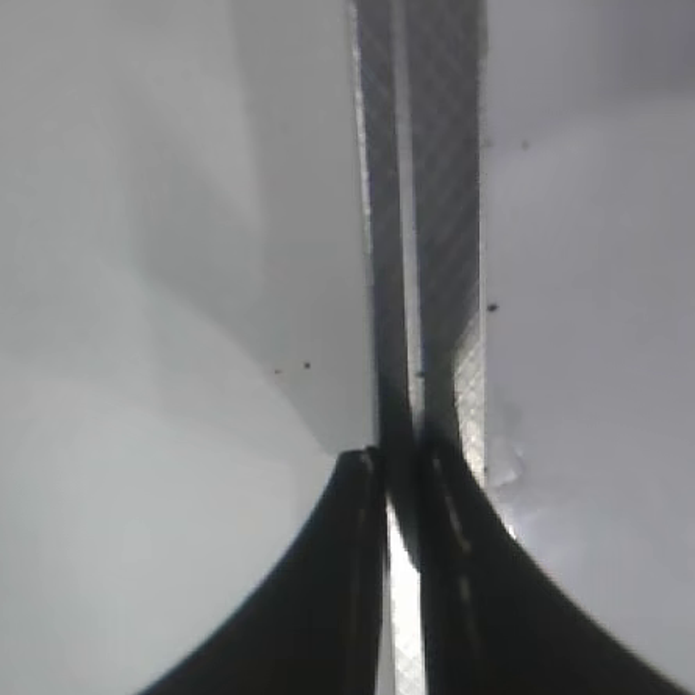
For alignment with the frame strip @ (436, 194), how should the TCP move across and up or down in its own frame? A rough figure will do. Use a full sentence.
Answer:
Lining up the fingers on the frame strip @ (436, 194) means moving them 0.00 m to the right and 0.05 m up.
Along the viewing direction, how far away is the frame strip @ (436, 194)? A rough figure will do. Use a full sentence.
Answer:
Seen from the camera, the frame strip @ (436, 194) lies at a depth of 0.11 m.
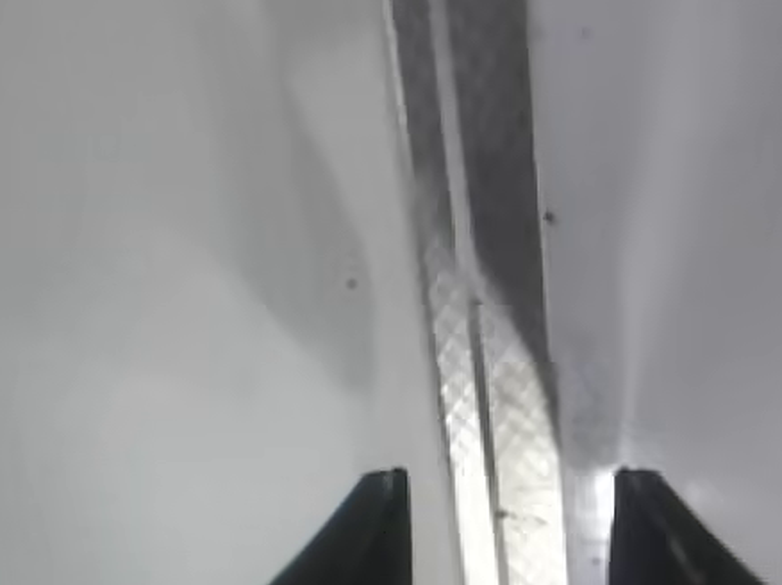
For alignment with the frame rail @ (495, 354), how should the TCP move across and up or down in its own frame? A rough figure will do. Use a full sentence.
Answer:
Lining up the fingers on the frame rail @ (495, 354) means moving them 0.00 m to the left and 0.02 m up.
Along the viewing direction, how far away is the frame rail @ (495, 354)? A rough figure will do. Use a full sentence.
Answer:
Seen from the camera, the frame rail @ (495, 354) lies at a depth of 0.13 m.
